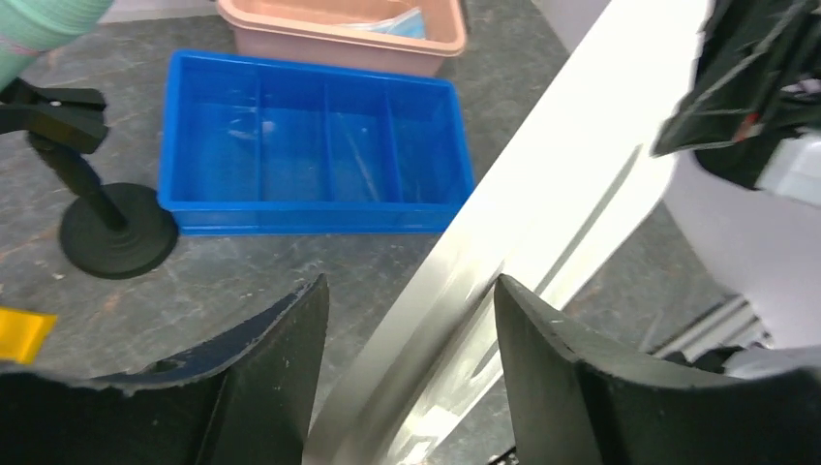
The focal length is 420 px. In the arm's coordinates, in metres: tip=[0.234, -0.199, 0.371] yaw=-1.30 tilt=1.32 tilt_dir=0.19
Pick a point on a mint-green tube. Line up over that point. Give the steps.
Mint-green tube: pixel (41, 23)
Spot straight below the gripper: (411, 286)
Offset right in the image: about -0.174 m
Offset up in the image: about 0.136 m
Image right, in the arm's axes = (cos(yaw), sin(yaw)) = (cos(-1.30), sin(-1.30)) = (0.267, -0.964)
Image up, in the arm's axes = (-sin(yaw), cos(yaw)) = (0.964, 0.267)
Move = offset right * image right + offset up * image up = -0.174 * (0.267, -0.964) + 0.136 * (0.964, 0.267) = (0.085, 0.204) m
New position = tip + move = (0.234, -0.199) + (0.085, 0.204) = (0.319, 0.005) m
Length of the move = sqrt(0.085^2 + 0.204^2) = 0.221 m
Already lined up (within 0.02 m)? 0.221 >= 0.02, so no
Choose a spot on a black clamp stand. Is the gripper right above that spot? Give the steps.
Black clamp stand: pixel (118, 230)
Spot straight below the gripper: (411, 286)
Offset right in the image: about -0.222 m
Offset up in the image: about 0.140 m
Image right, in the arm's axes = (cos(yaw), sin(yaw)) = (cos(-1.30), sin(-1.30)) = (0.267, -0.964)
Image up, in the arm's axes = (-sin(yaw), cos(yaw)) = (0.964, 0.267)
Move = offset right * image right + offset up * image up = -0.222 * (0.267, -0.964) + 0.140 * (0.964, 0.267) = (0.076, 0.251) m
New position = tip + move = (0.234, -0.199) + (0.076, 0.251) = (0.310, 0.052) m
Length of the move = sqrt(0.076^2 + 0.251^2) = 0.262 m
Lined up (within 0.02 m)? 0.262 >= 0.02, so no
